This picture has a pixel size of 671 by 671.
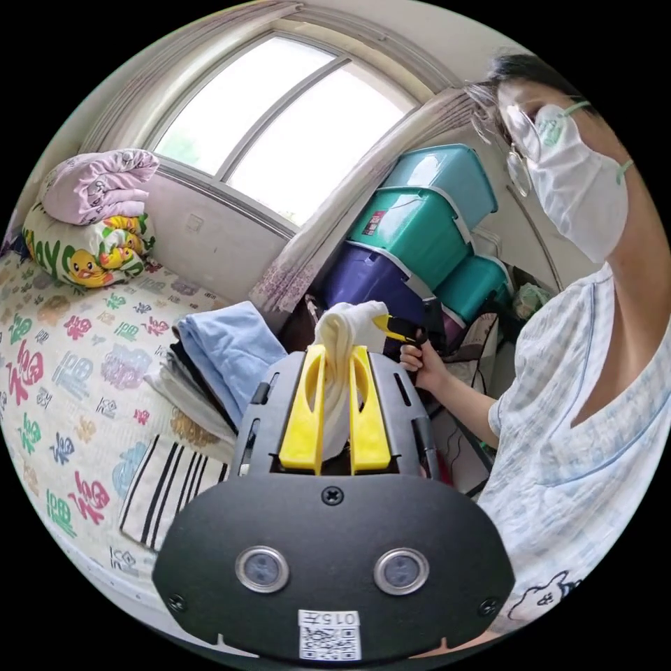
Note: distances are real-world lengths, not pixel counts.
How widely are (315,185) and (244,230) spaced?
495mm

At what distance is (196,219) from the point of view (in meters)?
0.715

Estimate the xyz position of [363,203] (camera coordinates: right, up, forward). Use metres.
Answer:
(0.118, 0.637, 0.756)

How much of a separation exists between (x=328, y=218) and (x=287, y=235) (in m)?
0.257

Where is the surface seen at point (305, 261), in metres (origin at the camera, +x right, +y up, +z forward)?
(-0.148, 0.377, 0.850)

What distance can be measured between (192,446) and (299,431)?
1.140 feet

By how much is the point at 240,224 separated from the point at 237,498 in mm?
1101

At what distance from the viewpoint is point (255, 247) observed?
0.888 meters

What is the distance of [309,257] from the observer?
2.773 feet

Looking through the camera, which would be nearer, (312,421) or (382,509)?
(382,509)

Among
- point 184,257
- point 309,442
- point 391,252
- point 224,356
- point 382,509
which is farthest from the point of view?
point 184,257

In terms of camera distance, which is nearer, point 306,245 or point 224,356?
point 224,356

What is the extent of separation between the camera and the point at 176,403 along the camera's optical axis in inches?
11.76

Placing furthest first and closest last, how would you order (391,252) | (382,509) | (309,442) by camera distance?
1. (391,252)
2. (309,442)
3. (382,509)

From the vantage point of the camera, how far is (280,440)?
0.066 m

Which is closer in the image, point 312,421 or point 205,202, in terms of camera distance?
point 312,421

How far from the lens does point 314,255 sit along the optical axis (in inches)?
33.03

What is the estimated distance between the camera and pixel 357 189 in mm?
723

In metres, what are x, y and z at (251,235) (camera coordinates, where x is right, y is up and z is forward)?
(-0.441, 0.545, 0.854)

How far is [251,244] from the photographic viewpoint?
34.40 inches

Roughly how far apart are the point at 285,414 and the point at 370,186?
39.78 inches

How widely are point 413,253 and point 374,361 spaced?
0.607 meters

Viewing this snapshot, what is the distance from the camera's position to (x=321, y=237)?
31.69 inches
